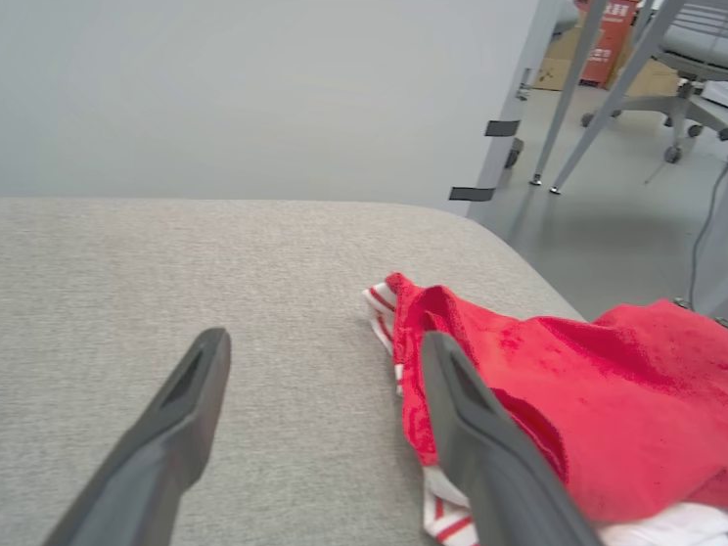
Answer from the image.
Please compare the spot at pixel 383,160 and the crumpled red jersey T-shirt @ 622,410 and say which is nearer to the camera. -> crumpled red jersey T-shirt @ 622,410
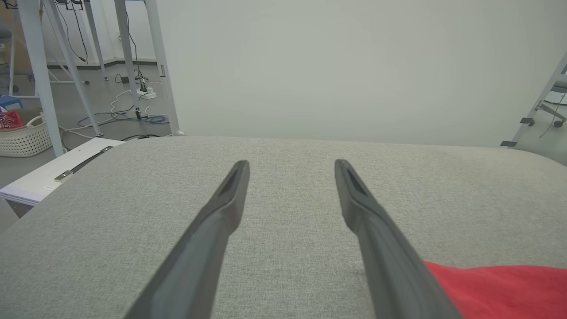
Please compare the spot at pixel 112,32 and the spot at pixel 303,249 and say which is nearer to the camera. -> spot at pixel 303,249
